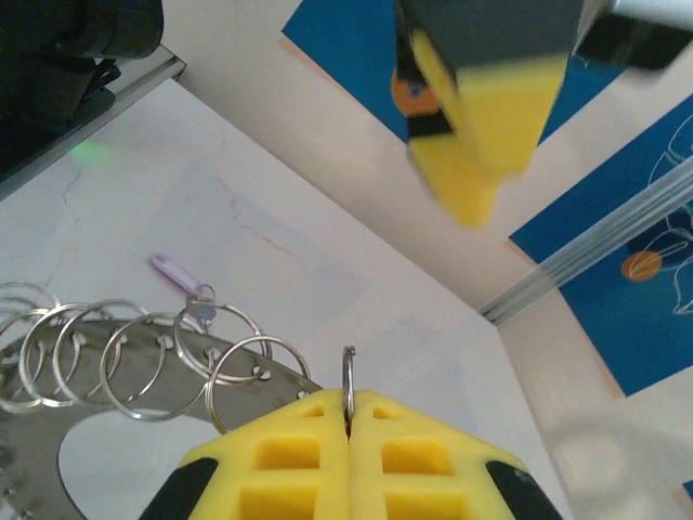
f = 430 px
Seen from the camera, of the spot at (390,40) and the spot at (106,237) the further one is the spot at (390,40).
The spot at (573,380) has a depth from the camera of 68.7 centimeters.
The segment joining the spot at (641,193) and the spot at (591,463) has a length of 45.7 centimeters.
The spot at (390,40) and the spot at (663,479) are 67.2 centimeters apart.
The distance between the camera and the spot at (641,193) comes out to 73.2 centimeters.
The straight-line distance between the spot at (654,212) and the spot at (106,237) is 82.6 centimeters.
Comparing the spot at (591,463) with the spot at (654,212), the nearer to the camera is the spot at (591,463).
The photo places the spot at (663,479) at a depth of 52.9 centimeters.
